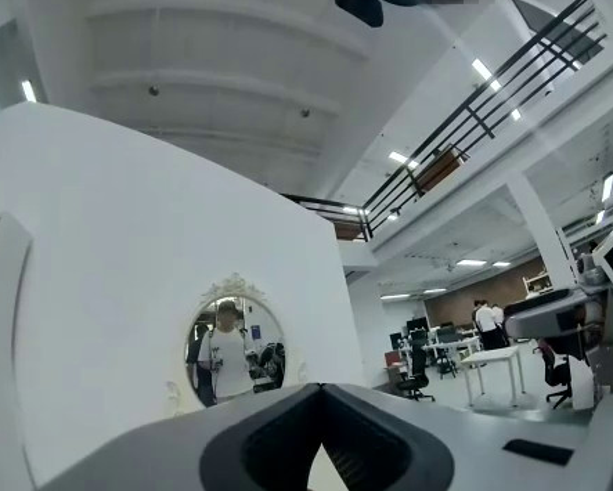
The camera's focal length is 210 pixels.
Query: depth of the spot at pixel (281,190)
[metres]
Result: 5.73
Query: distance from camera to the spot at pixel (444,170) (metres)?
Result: 2.40
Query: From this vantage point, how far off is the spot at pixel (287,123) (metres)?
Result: 4.33
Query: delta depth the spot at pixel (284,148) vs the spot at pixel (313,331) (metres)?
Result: 3.87
